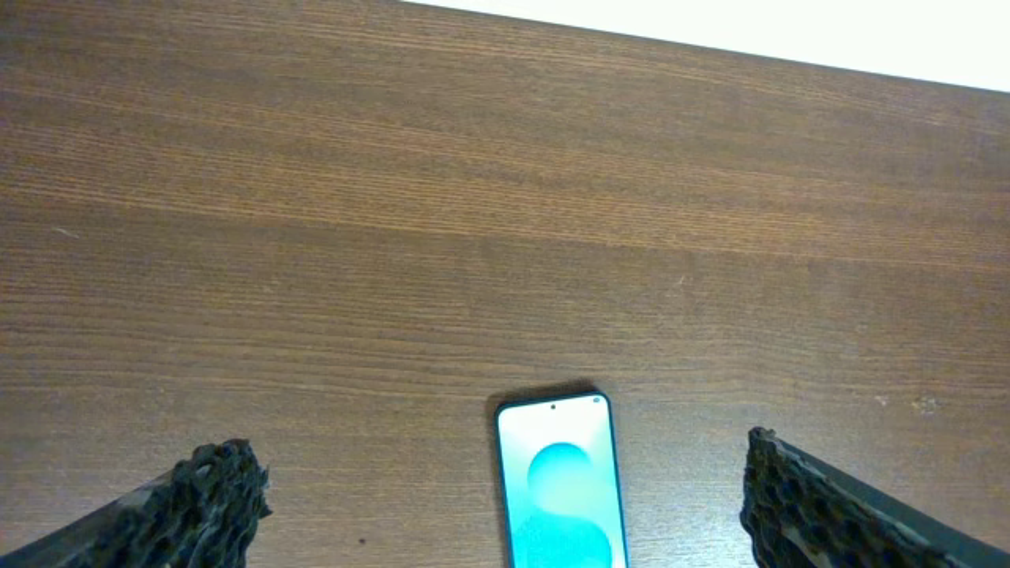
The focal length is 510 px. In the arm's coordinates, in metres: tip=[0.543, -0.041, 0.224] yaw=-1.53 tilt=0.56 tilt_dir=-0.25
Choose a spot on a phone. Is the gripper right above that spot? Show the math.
Phone: at (556, 431)
Spot straight below the gripper: (438, 367)
Offset right in the picture ≈ 0.075 m
Offset up in the picture ≈ -0.040 m
Picture right, in the arm's axes = (cos(yaw), sin(yaw)) = (cos(-1.53), sin(-1.53)) = (0.041, -0.999)
Picture up, in the arm's axes = (-sin(yaw), cos(yaw)) = (0.999, 0.041)
Move = offset right · picture right + offset up · picture up = 0.075 · (0.041, -0.999) + (-0.040) · (0.999, 0.041) = (-0.037, -0.077) m
Goal = tip + move = (0.543, -0.041) + (-0.037, -0.077) = (0.506, -0.118) m
Distance to move = √((-0.037)² + (-0.077)²) = 0.085 m
Lined up (within 0.02 m)? 0.085 ≥ 0.02, so no
